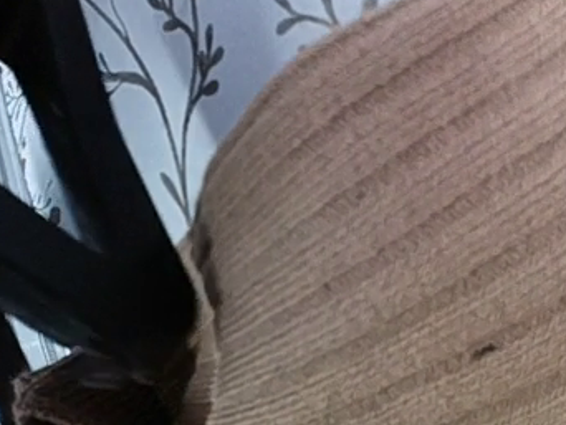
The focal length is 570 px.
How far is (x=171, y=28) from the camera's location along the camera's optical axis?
0.366 ft

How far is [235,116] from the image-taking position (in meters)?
0.097

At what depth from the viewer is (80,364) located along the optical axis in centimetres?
9.6

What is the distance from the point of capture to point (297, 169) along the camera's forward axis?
7.8 centimetres

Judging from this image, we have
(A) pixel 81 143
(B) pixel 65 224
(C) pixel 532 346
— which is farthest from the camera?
(B) pixel 65 224

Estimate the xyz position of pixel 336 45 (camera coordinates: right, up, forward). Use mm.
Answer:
(8, 23, 76)

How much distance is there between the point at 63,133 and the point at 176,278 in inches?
1.11

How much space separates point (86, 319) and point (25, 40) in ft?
0.174

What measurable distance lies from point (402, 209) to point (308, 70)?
26 millimetres

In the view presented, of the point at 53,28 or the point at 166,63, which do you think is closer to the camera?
the point at 53,28

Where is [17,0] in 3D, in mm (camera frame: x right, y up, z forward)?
(-44, 37, 83)

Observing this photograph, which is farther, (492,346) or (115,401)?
(115,401)

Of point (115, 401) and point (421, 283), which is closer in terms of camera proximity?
point (421, 283)

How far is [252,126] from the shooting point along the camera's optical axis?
0.085 meters

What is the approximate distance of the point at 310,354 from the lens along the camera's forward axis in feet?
0.240

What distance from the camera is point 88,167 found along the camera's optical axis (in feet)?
0.252

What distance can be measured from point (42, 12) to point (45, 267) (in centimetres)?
4.6

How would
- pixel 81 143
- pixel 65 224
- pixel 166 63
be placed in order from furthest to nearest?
pixel 65 224, pixel 166 63, pixel 81 143

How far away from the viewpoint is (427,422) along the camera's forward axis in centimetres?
6.3

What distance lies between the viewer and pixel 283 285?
3.03 inches

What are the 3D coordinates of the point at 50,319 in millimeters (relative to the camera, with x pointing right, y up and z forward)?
(-27, -13, 62)

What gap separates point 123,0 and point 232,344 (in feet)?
0.293

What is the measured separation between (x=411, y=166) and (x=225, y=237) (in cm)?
3.3
